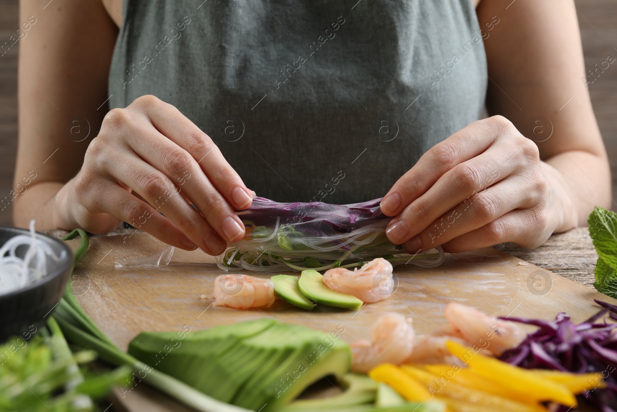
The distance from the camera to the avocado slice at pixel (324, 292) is 350 mm.
